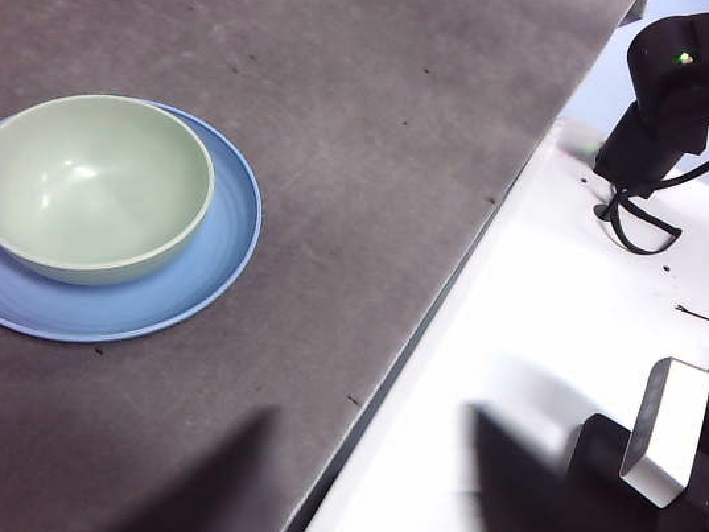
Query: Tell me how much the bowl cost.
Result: I can't tell the bowl's price from the photo.
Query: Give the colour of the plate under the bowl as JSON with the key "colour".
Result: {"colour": "blue"}
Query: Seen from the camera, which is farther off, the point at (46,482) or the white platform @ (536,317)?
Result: white platform @ (536,317)
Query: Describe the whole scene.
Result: A bowl sits on a plate at the left side of a dark grey tabletop. Beyond the table's edge is a bright white surface with a black device, a looped black cable and a pale block-shaped object on a black base. Two blurry dark shapes, probably gripper fingers, show at the bottom of the view.
